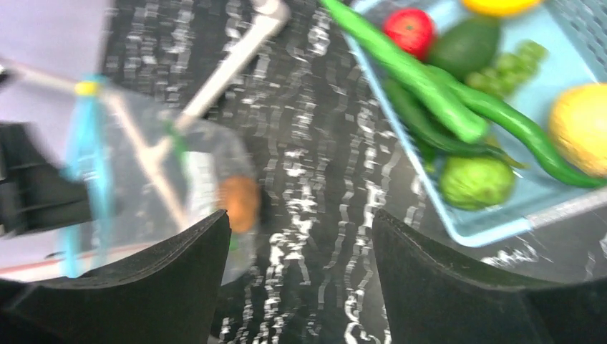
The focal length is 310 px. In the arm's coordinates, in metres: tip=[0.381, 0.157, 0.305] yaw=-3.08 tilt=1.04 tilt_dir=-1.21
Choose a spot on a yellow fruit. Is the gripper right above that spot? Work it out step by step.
Yellow fruit: at (578, 117)
Where the gripper would land: (399, 207)
Offset right in the image: about 0.173 m
Offset up in the image: about 0.081 m
Image right, in the arm's axes = (cos(yaw), sin(yaw)) = (cos(-3.08), sin(-3.08)) = (-0.998, -0.062)
Image up, in the arm's axes = (-sin(yaw), cos(yaw)) = (0.062, -0.998)
Move = offset right * image right + offset up * image up = 0.173 * (-0.998, -0.062) + 0.081 * (0.062, -0.998) = (-0.168, -0.092) m
Target = tip + move = (0.381, 0.157) + (-0.168, -0.092) = (0.213, 0.065) m
Length of the move = sqrt((-0.168)^2 + (-0.092)^2) = 0.192 m
Lined up (within 0.02 m)? 0.192 >= 0.02, so no
